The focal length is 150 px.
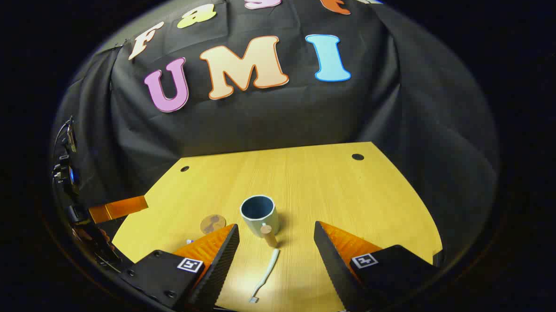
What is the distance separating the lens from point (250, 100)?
624 mm

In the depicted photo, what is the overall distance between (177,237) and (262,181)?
1.214 ft

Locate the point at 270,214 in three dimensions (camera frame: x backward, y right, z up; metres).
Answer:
(-0.278, -0.014, -0.131)

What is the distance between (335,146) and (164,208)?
0.801 meters

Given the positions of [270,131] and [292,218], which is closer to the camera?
[292,218]

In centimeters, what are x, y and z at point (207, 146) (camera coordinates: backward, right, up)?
(-74.8, -38.1, 5.9)

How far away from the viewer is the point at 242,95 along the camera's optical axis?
2.001ft

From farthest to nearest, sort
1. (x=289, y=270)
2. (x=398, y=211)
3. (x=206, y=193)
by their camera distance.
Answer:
(x=206, y=193) → (x=398, y=211) → (x=289, y=270)

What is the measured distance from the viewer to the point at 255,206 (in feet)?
1.121

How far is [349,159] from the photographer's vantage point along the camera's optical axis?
56.2 centimetres

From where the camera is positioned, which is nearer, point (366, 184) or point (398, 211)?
point (398, 211)

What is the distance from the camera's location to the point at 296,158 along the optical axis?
63.3 centimetres

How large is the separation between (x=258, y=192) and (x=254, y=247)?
212 mm

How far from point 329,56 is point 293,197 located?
2.206 ft

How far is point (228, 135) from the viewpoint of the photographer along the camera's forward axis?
0.717m

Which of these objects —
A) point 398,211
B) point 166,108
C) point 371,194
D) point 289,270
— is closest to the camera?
point 289,270

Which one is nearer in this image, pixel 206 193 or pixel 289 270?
pixel 289 270

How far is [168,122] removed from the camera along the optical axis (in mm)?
648

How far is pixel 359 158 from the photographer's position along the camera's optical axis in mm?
556

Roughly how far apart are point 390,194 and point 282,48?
0.751 m

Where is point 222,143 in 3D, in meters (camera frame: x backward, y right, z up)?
(-0.739, -0.288, 0.078)

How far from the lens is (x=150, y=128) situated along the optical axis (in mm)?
636

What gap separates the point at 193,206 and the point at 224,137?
0.419m
